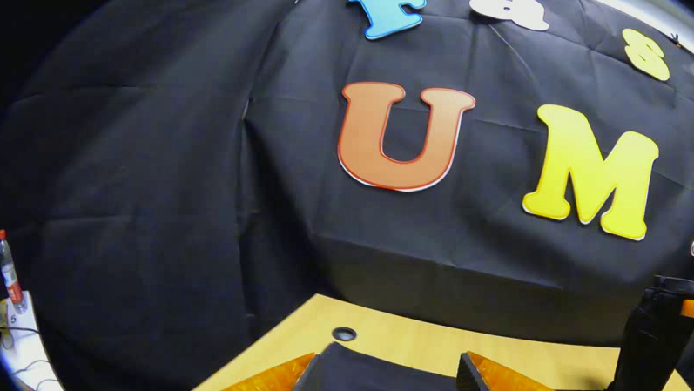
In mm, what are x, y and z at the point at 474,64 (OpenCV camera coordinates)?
(291, -398, 585)

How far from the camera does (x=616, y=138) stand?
0.431 metres

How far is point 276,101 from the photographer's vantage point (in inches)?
27.93

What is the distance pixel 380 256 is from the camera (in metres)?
0.654

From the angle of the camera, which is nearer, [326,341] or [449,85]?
[326,341]

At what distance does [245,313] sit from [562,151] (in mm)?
1021

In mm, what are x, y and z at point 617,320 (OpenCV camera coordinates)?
(738, 350, 415)

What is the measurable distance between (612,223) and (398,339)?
0.618m

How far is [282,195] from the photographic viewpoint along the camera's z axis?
0.730m

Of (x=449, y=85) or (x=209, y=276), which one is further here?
(x=209, y=276)

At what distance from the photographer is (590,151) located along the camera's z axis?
464 mm

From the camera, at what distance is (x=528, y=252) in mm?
521

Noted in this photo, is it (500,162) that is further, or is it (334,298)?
(334,298)

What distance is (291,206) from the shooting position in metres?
0.727

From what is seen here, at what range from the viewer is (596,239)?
1.494 ft

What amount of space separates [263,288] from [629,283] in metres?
1.065

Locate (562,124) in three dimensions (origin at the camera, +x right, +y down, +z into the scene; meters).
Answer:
(0.475, -0.221, 0.490)

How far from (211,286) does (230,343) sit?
237 millimetres

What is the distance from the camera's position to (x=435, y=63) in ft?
2.044

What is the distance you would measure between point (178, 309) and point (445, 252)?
76.2cm

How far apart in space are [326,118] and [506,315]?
733mm
